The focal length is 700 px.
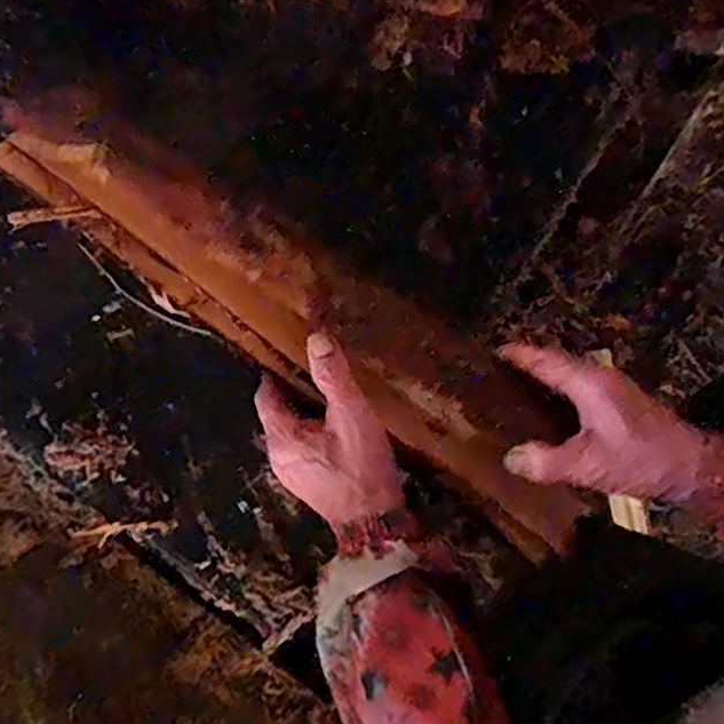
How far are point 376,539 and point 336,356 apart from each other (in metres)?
0.118

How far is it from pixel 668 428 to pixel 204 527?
319 millimetres

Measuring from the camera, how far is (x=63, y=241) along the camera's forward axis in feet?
1.790

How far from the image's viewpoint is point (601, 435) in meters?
0.415

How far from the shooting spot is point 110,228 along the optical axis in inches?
19.71

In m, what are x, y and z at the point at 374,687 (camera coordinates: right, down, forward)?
(0.007, 0.175, 0.382)

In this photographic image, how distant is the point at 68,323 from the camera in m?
0.541

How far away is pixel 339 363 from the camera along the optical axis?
45.4 cm

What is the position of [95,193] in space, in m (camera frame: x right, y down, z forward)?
(-0.190, -0.120, 0.495)

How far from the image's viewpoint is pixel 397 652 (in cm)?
39.0

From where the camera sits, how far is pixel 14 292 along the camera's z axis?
546 mm

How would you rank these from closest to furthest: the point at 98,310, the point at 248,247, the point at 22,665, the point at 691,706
the point at 691,706 < the point at 248,247 < the point at 98,310 < the point at 22,665

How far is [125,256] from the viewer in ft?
1.638

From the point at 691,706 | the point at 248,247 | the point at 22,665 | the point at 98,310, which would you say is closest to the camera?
the point at 691,706

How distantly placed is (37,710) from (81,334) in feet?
3.551

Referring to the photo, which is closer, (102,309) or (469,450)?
(469,450)

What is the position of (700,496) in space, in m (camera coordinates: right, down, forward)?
(0.192, 0.077, 0.397)

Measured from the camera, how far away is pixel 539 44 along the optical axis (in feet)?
1.952

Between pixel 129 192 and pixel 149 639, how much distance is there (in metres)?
1.127

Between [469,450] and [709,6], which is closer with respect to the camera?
[469,450]

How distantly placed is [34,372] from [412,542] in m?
0.314

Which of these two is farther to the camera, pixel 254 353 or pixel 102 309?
pixel 102 309

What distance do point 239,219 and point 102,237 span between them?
107 millimetres
